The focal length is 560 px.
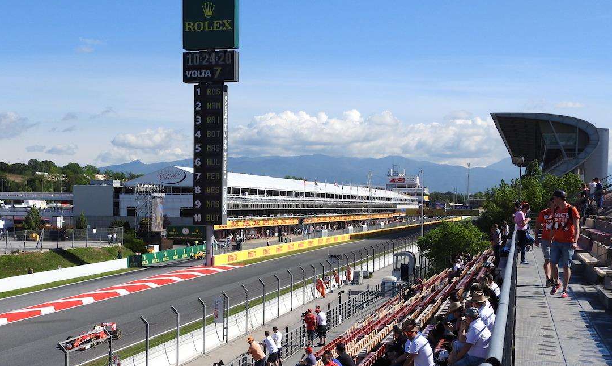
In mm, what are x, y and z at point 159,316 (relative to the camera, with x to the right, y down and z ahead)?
(-6539, 5967, 25018)

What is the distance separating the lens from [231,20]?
45.7 m

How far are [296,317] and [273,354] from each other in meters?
9.49

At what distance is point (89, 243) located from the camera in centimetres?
5121

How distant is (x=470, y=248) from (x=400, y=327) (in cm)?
3195

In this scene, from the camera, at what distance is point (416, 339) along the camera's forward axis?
322 inches

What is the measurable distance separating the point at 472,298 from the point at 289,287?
92.7 ft

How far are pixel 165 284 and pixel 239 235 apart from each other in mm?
31787

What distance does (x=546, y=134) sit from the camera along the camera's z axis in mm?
79191

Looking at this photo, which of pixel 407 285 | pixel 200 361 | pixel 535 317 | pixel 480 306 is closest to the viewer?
pixel 480 306

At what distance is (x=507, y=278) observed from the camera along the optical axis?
618 centimetres

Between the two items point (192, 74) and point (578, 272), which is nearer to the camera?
point (578, 272)

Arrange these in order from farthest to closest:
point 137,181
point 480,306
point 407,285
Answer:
1. point 137,181
2. point 407,285
3. point 480,306

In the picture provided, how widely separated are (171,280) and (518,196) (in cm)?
3217

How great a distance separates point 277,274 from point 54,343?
2126cm

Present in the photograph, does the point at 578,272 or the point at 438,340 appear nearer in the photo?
the point at 438,340

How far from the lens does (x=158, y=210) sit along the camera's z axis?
56.5 meters

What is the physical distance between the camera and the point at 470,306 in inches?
286

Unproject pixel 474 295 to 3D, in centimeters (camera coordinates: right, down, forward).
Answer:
(217, 146, 728)

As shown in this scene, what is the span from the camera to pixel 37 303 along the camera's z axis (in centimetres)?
3091

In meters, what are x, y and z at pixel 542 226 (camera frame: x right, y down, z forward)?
(4.94, 0.91, 11.76)

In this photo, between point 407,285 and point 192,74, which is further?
point 192,74

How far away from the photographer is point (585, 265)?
1447 centimetres
